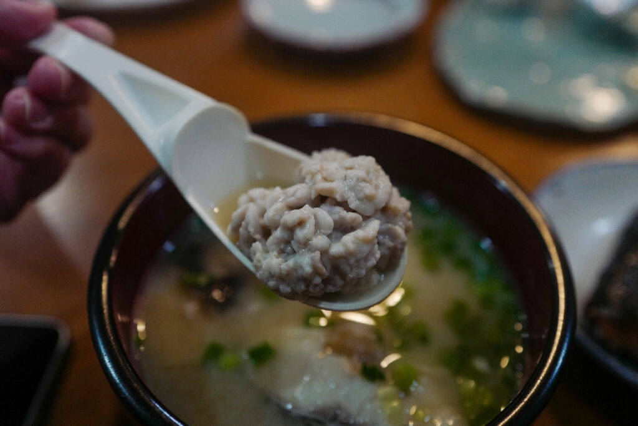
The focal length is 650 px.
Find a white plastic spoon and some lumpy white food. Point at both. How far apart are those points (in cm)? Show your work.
White plastic spoon: pixel (194, 140), depth: about 19.3 cm
Lumpy white food: pixel (324, 227), depth: about 16.5 cm
Difference across the image: about 4.5 cm
Depth difference = 19.3 - 16.5 = 2.8 cm
Total distance = sqrt(difference across the image^2 + depth difference^2) = sqrt(4.5^2 + 2.8^2) = 5.3 cm
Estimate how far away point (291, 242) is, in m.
0.166
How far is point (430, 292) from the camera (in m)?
0.221
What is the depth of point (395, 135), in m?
0.229
